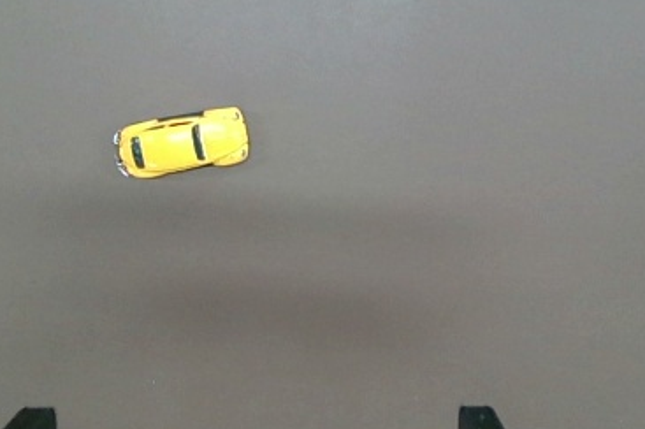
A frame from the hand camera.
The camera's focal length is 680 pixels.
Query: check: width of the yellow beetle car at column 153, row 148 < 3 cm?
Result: no
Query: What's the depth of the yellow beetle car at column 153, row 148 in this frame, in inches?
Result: approximately 21.3 in
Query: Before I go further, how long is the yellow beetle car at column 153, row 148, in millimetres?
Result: approximately 106 mm
